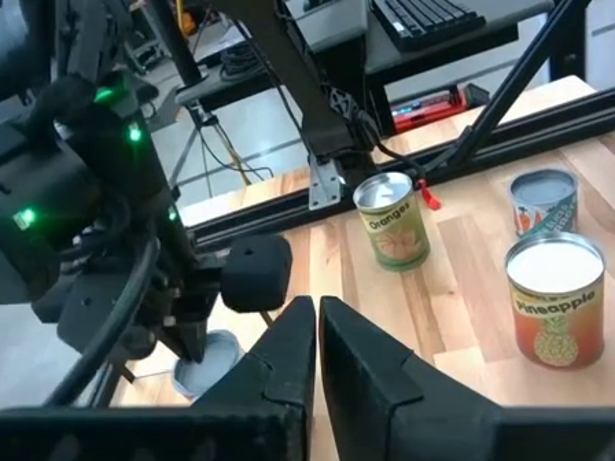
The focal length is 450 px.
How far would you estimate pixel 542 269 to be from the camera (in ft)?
1.174

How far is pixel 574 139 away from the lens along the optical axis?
62.1 cm

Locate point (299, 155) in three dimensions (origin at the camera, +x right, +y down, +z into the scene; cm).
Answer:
(-5.3, -47.0, 282.0)

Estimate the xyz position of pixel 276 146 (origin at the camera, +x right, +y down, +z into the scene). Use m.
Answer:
(-0.216, -0.573, 3.030)

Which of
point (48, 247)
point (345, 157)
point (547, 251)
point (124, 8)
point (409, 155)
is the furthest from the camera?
point (409, 155)

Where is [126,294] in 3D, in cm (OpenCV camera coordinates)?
(-9.4, 3.3, 22.4)

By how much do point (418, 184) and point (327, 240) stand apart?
15.4cm

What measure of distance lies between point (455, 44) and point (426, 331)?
0.669 metres

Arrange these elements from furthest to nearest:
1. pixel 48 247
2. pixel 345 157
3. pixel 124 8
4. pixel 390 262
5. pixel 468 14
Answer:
pixel 468 14, pixel 345 157, pixel 390 262, pixel 124 8, pixel 48 247

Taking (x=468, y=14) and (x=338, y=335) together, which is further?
(x=468, y=14)

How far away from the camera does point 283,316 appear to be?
3.60 inches

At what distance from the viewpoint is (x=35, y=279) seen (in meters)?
0.203

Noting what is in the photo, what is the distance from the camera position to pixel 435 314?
19.09 inches

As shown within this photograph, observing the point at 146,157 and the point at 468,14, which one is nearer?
the point at 146,157

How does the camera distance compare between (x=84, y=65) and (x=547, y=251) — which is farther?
(x=547, y=251)

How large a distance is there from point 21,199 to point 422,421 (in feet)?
0.676

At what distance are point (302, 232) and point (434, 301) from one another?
0.836 ft

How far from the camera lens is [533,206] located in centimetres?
48.2

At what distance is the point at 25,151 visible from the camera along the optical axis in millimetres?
209

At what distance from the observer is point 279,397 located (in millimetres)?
59

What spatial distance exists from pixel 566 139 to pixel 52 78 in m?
0.626

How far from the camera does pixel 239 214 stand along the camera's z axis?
2.540 ft

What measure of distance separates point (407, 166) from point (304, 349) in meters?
0.645
